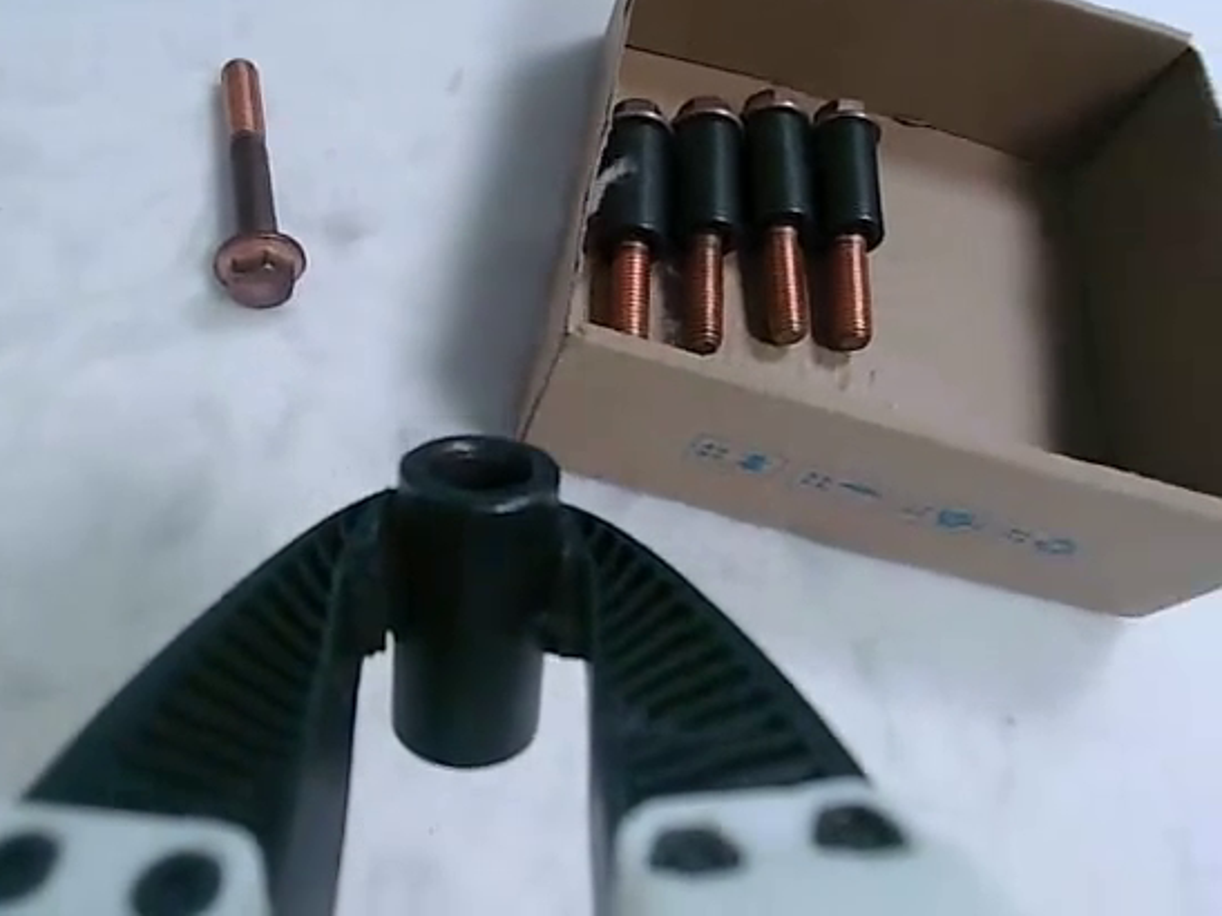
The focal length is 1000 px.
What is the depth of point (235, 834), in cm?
7.8
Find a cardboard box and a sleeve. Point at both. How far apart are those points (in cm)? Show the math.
Cardboard box: pixel (843, 492), depth ≈ 20.7 cm
Sleeve: pixel (468, 626), depth ≈ 12.3 cm
Difference in the image plane ≈ 7.2 cm
Depth difference = 20.7 - 12.3 = 8.4 cm
Distance = sqrt(difference in the image plane^2 + depth difference^2) = sqrt(7.2^2 + 8.4^2) = 11.1 cm
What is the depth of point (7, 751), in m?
0.179
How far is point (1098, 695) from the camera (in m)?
0.220
